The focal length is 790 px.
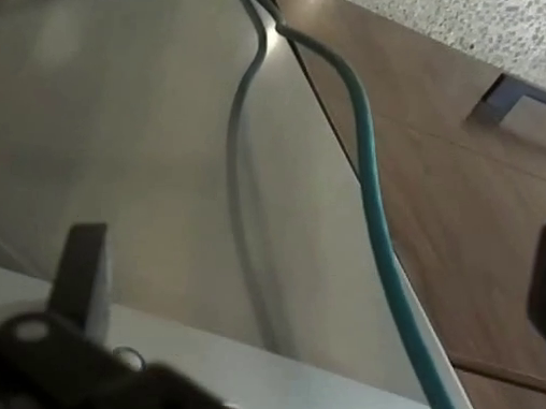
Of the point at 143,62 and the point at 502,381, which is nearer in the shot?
the point at 502,381

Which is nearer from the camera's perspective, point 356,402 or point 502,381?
point 356,402

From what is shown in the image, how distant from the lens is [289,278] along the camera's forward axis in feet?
1.285

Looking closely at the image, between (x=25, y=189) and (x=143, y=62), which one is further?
(x=143, y=62)

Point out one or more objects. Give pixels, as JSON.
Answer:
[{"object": "teal cable", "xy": [371, 187]}, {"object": "ring-shaped button", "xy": [129, 358]}]

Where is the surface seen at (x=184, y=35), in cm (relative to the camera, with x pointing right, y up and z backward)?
(-6.7, 12.6, -58.1)

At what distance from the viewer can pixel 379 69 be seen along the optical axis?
75.5 cm

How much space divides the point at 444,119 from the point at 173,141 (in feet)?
1.165

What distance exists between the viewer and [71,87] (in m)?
0.433

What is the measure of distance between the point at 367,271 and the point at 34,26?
24.7 centimetres

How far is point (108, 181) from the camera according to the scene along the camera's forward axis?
37.9 cm

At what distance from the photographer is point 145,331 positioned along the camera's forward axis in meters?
0.278

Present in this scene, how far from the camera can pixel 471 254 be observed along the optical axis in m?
0.536

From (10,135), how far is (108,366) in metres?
0.288

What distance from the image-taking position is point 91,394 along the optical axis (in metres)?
0.092

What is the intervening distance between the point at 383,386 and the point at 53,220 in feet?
0.534

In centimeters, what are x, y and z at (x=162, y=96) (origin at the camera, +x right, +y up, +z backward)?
(-6.9, 6.8, -48.5)

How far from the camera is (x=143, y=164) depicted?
408 mm
